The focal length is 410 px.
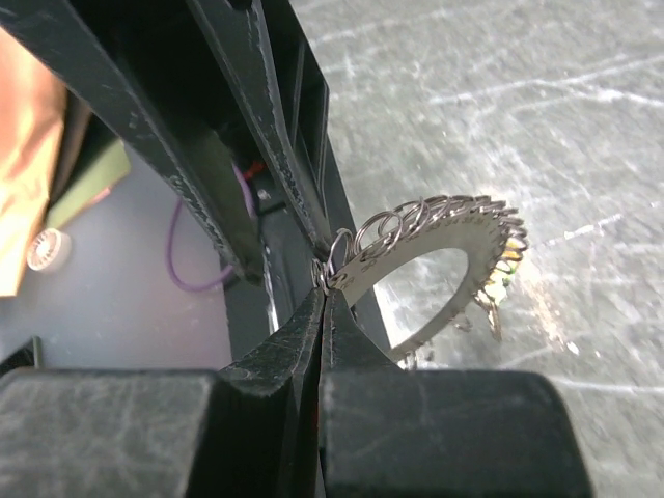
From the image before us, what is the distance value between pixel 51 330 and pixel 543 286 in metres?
0.58

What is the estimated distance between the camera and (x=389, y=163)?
0.43 m

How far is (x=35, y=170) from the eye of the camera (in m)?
0.63

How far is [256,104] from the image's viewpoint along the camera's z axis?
0.12 meters

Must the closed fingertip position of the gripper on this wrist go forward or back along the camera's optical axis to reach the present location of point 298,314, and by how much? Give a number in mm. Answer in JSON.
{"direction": "back", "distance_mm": 35}

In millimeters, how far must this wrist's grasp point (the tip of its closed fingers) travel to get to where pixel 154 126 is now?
79

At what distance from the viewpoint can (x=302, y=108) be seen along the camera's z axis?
164 mm

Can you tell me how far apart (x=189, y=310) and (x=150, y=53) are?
1.171ft

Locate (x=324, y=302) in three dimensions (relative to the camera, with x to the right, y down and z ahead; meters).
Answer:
(-0.005, 0.017, 0.128)

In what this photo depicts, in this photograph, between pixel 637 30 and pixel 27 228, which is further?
pixel 27 228

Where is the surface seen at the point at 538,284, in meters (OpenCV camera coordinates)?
(0.161, 0.030, 0.328)

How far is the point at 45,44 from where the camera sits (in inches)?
4.34

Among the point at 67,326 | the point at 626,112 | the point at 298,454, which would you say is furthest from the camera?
the point at 67,326

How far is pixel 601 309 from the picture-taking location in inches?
11.99

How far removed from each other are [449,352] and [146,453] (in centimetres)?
32.9

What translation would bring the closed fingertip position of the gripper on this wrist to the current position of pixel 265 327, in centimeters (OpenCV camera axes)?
(-6.8, 6.1, 25.4)

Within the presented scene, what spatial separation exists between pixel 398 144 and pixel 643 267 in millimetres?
245

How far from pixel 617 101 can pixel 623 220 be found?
0.391 ft

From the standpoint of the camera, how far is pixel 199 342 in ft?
1.40

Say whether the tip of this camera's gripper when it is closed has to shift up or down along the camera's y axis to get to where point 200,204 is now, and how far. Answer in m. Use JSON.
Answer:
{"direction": "up", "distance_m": 0.032}

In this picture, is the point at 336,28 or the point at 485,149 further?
the point at 336,28

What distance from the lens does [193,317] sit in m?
0.44

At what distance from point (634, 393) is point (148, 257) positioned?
0.50 m

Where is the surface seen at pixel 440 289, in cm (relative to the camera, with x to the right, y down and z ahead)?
(8.8, 3.8, 35.7)

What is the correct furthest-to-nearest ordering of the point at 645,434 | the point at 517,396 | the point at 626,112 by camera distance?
1. the point at 626,112
2. the point at 645,434
3. the point at 517,396

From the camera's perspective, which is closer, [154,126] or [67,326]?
[154,126]

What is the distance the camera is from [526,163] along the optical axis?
0.37 meters
